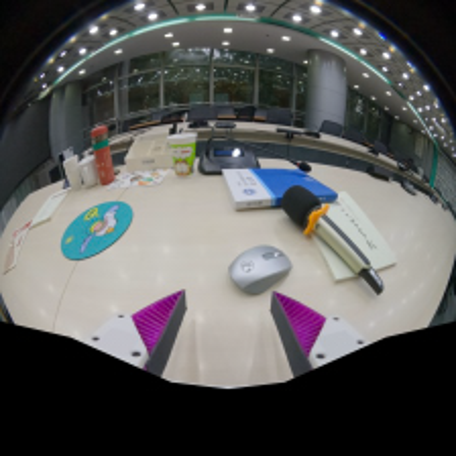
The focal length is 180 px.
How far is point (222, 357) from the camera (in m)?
0.164
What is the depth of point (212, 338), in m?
0.183
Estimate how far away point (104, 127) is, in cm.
42.3
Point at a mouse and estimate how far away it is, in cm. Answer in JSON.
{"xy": [257, 267], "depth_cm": 23.4}
